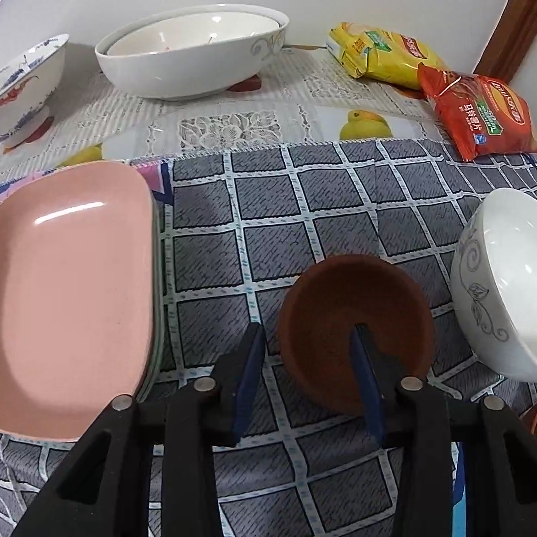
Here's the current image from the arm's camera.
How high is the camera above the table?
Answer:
137 mm
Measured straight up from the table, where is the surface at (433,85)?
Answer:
41 mm
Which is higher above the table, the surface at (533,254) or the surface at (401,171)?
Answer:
the surface at (533,254)
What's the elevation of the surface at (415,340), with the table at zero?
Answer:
23 mm
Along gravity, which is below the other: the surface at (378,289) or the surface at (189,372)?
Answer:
the surface at (189,372)
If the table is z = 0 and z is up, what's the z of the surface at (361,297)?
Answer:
16 mm
